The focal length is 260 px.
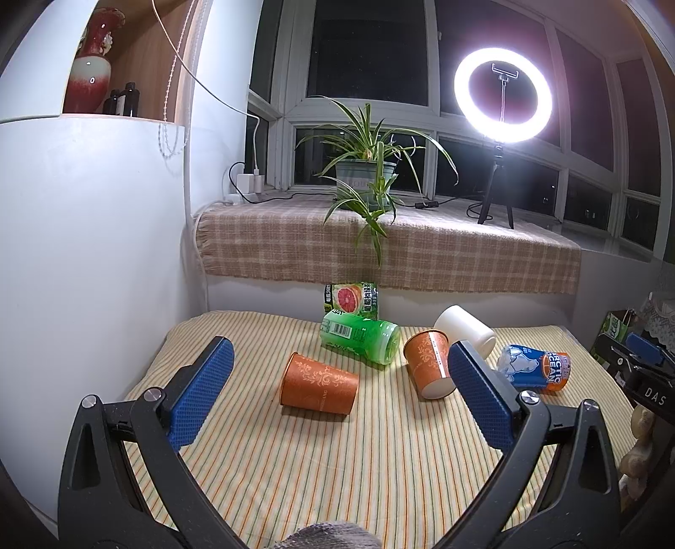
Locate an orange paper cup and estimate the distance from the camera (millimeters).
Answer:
(318, 387), 270 millimeters

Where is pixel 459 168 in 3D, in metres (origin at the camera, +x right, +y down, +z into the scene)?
(0.607, -0.494, 1.135)

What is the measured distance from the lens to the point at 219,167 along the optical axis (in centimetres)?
58.5

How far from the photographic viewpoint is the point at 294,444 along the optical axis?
24.1 centimetres

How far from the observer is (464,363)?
0.089m

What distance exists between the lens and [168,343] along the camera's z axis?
394 millimetres

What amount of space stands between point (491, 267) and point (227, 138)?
721mm

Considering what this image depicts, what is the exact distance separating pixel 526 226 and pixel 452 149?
2.281 feet

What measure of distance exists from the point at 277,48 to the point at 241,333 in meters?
1.261

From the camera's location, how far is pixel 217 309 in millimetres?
556

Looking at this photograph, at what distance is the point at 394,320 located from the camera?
0.537m

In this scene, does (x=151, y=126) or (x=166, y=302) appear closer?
(x=151, y=126)

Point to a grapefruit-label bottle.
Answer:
(351, 298)

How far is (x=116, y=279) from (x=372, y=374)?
43.1 cm

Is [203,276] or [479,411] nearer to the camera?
[479,411]

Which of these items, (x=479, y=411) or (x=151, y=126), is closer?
(x=479, y=411)

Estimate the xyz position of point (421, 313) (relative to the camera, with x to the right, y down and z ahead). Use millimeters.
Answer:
(177, 99, 528)

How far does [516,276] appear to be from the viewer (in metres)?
0.486

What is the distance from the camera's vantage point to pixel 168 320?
1.448 feet
